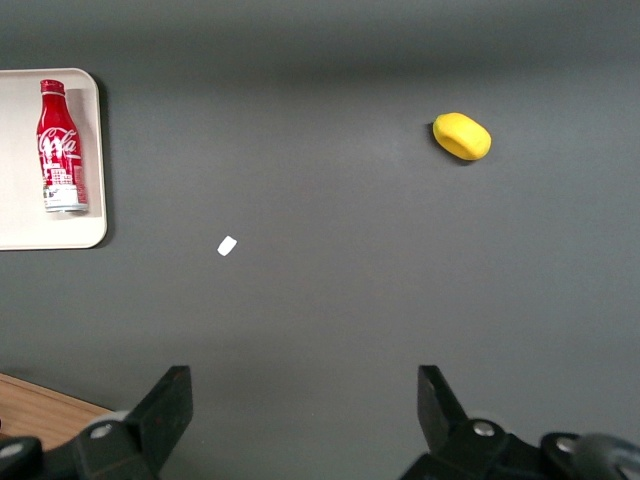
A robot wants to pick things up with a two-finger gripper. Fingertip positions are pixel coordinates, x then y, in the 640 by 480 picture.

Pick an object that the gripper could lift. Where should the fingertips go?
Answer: [[454, 109], [463, 166]]

